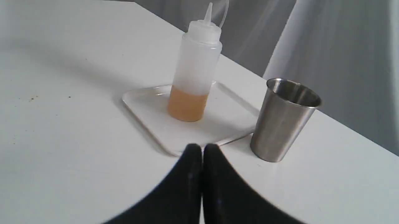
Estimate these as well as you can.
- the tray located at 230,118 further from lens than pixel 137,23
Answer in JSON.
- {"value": false}
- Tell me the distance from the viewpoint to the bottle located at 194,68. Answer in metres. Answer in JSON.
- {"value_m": 0.464}
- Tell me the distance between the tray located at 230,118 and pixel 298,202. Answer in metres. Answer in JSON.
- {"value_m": 0.216}
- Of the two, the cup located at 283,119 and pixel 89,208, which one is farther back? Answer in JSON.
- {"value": "cup located at 283,119"}
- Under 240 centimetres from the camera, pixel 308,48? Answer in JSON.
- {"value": true}
